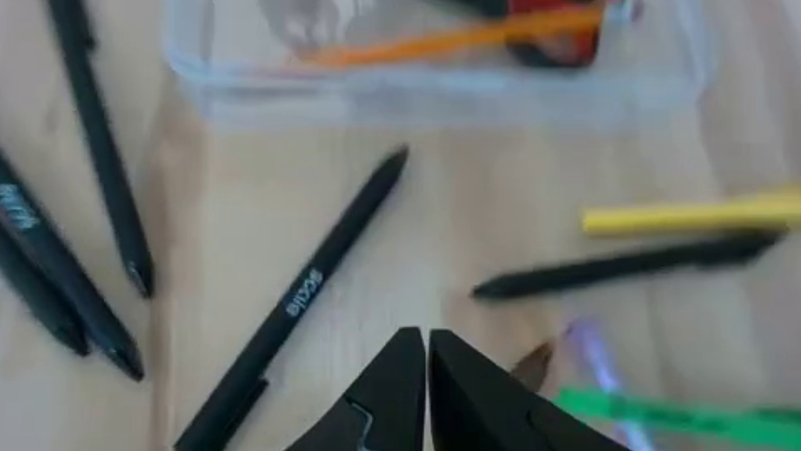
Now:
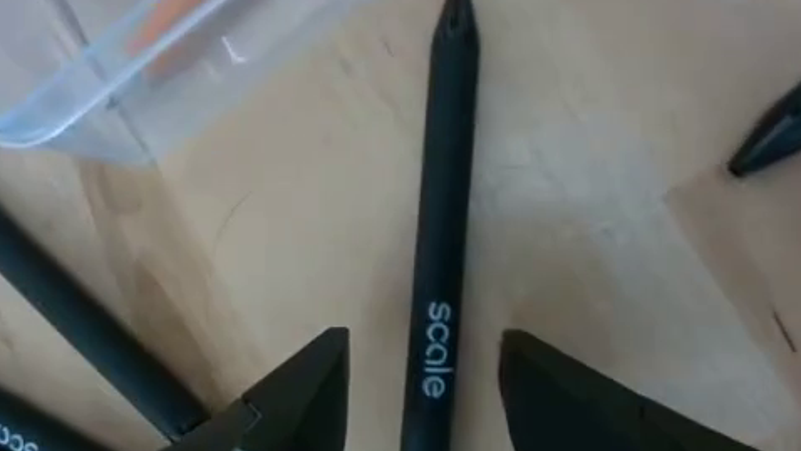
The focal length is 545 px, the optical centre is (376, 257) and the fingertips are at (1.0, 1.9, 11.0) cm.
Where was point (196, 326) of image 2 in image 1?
[173, 211]
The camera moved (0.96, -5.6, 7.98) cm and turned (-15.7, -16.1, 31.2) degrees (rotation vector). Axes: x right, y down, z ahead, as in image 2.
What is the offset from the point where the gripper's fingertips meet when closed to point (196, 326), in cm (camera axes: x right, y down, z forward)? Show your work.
Same point in image 1: (173, 211)
Lens distortion: small
With the camera's turn undone = (173, 211) rotated by (15.7, 16.1, -31.2) degrees = (290, 140)
Parallax in y = 140 − 326 = -186 px
Pixels from centre = 140 − 257 = -117 px
Depth = (focal length × move down − pixels from centre × move ahead) ÷ parallax = (545 × (-5.6) − (-117) × 7.98) ÷ (-186) = (-3052 − (-933.66)) ÷ (-186) = -2118.34 ÷ (-186) = 11.4 cm
Right of the camera = (x − centre x) × depth ÷ focal length = (196 − 376) × 11.4 ÷ 545 = -3.8 cm
Down from the camera = (y − centre y) × depth ÷ focal length = (326 − 257) × 11.4 ÷ 545 = 1.4 cm
From the fingertips = (right, down, depth) − fingertips = (-3.8, 1.4, 11.4) − (1.0, 1.9, 11.0) = (-4.8, -0.5, 0.4) cm
Would closing now pinch that exact spot? maybe
